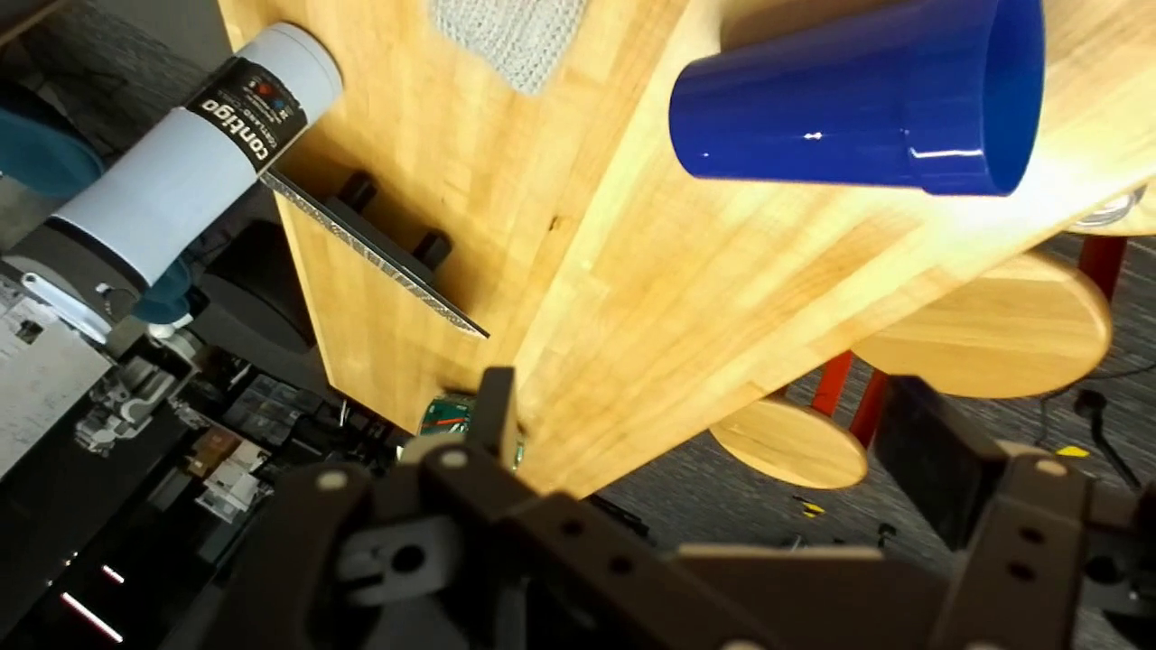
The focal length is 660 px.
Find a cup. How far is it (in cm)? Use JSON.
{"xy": [831, 108], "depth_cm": 27.6}
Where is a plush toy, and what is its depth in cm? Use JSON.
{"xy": [518, 36], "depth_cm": 39.5}
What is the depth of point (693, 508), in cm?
404.2
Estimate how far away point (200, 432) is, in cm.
670.5
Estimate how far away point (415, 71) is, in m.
0.515
